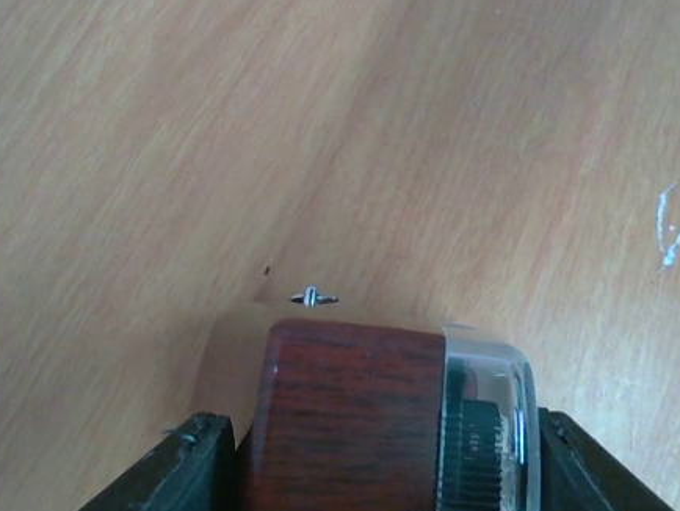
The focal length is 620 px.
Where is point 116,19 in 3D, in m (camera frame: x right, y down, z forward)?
(-0.113, -0.120, 0.313)

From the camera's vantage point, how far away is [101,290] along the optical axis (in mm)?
281

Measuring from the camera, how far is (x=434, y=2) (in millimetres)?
321

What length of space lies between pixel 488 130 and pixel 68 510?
254 mm

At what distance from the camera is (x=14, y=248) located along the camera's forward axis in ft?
0.93

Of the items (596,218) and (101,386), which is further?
(596,218)

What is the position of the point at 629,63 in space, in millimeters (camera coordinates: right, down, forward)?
(156, -103, 316)

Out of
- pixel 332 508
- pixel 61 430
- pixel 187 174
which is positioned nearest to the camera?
pixel 332 508

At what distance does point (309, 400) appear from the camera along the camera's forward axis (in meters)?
0.08

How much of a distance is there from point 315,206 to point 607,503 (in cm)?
23.8

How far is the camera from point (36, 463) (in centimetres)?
26.3

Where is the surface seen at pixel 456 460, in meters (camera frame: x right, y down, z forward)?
(0.016, 0.028, 0.083)

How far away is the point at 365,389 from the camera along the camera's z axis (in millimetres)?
85

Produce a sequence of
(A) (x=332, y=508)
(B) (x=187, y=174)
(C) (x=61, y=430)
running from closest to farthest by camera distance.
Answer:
1. (A) (x=332, y=508)
2. (C) (x=61, y=430)
3. (B) (x=187, y=174)

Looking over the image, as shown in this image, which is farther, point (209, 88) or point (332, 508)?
point (209, 88)

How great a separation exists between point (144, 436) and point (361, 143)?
0.17 metres

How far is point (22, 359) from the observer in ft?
0.90

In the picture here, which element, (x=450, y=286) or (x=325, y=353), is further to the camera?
(x=450, y=286)

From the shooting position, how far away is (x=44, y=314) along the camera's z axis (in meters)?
0.28

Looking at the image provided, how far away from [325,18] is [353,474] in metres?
0.28

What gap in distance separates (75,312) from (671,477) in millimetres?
275

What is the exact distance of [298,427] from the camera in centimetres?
8.4

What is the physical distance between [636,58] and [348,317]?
209 millimetres
